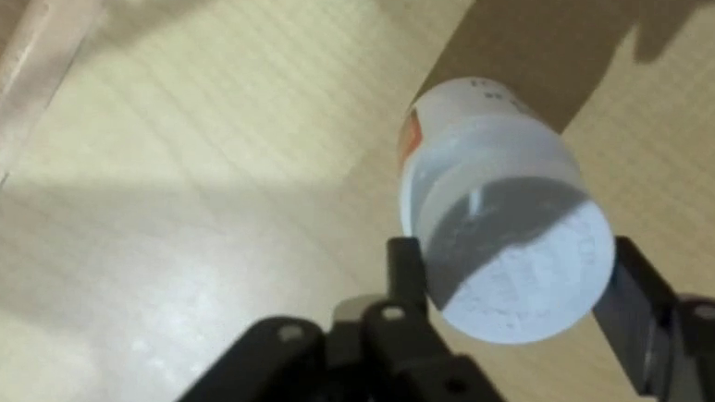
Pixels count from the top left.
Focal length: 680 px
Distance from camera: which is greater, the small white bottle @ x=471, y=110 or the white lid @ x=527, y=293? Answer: small white bottle
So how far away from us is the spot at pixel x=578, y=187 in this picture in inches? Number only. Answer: 5.8
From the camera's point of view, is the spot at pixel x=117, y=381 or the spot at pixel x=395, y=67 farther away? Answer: spot at pixel x=117, y=381
